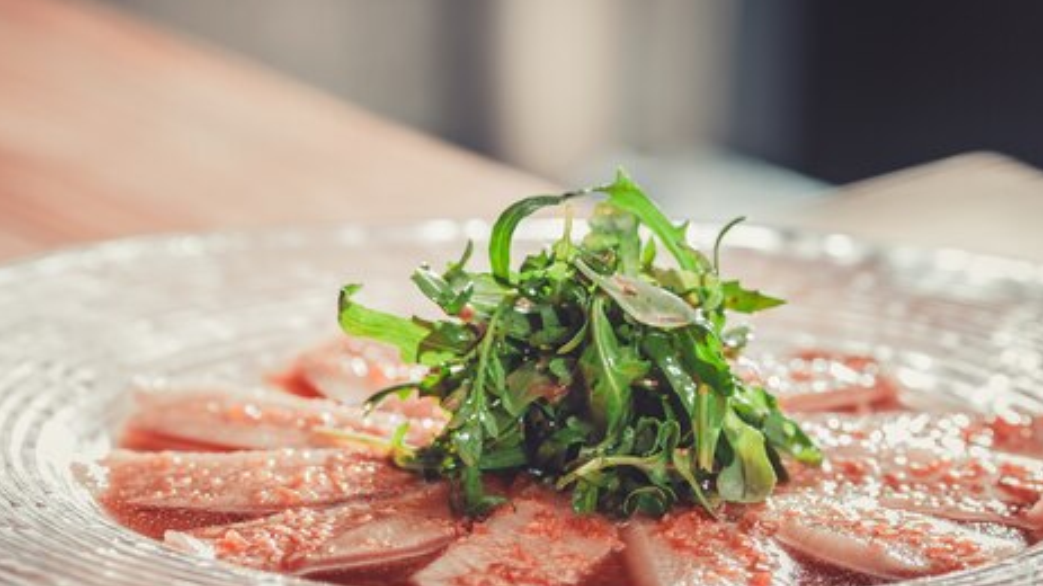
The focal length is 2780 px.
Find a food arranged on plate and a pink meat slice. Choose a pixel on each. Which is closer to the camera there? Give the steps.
Food arranged on plate: at (582, 445), depth ≈ 45.3 cm
Pink meat slice: at (253, 420), depth ≈ 50.1 cm
Comparison: 45.3 < 50.1
Closer to the camera: food arranged on plate
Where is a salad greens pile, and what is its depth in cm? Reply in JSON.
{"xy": [593, 366], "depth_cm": 45.2}
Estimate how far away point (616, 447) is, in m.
0.451
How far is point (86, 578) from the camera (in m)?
0.407
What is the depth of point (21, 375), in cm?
51.7
